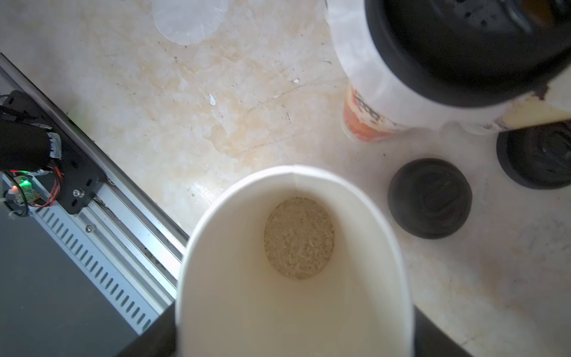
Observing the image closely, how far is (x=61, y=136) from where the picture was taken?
0.293m

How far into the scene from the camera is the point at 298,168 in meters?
0.063

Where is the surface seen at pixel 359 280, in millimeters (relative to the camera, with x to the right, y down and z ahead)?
(34, 47, 96)

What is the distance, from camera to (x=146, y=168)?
285 mm

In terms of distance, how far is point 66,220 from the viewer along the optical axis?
291 mm

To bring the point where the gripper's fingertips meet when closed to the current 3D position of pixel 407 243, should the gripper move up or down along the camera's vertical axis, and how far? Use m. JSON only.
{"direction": "down", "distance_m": 0.028}

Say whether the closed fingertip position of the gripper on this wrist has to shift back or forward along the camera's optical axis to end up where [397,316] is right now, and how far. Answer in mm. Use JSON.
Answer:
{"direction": "back", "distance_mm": 26}

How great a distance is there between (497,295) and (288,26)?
0.403 meters

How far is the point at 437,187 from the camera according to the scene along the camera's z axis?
0.229 meters

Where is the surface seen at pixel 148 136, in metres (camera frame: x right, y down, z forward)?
(-0.200, -0.052, 0.287)

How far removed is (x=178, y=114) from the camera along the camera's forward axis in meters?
0.283

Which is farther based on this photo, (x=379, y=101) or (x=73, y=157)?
(x=73, y=157)

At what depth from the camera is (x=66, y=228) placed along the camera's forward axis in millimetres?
290

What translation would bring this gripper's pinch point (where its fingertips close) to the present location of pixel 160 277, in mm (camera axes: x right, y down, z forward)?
(-175, 80, 180)

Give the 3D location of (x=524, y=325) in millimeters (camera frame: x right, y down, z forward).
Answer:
(271, 161, 229)

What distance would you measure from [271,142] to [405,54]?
0.200 m

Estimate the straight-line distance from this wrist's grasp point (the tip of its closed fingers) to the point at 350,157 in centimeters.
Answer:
19.3

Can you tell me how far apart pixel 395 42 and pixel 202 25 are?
0.989 feet

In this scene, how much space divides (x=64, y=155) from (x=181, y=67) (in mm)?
208

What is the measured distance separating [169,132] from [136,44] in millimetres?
135

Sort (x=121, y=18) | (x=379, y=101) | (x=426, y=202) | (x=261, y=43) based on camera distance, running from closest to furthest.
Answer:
1. (x=379, y=101)
2. (x=426, y=202)
3. (x=261, y=43)
4. (x=121, y=18)

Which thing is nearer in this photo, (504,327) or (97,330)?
(504,327)

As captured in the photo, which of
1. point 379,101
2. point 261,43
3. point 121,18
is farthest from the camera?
point 121,18

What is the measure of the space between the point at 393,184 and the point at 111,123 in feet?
1.311

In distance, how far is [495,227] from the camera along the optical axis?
23.5 centimetres

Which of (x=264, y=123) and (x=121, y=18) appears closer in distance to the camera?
(x=264, y=123)

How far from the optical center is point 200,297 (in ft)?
0.236
